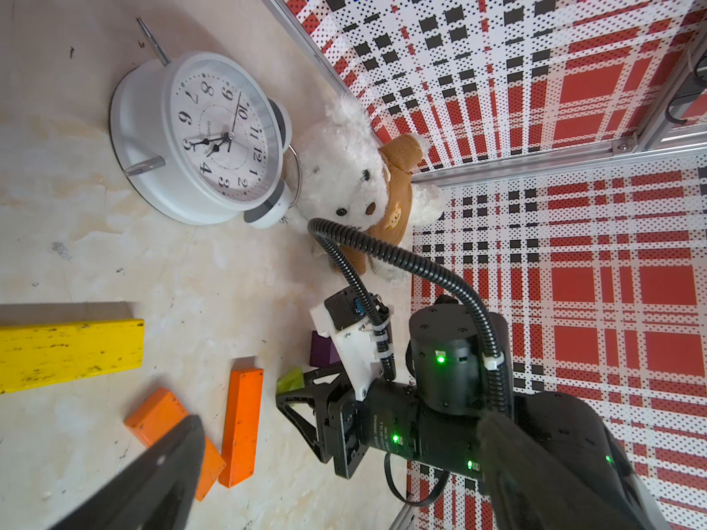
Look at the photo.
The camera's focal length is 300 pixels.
The gripper is, relative to the orange bar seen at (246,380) in this image, on the right.
For the clock versus the orange bar in the camera frame, the vertical direction is up.
On the horizontal axis of the image, the gripper is positioned relative to the clock on the right.
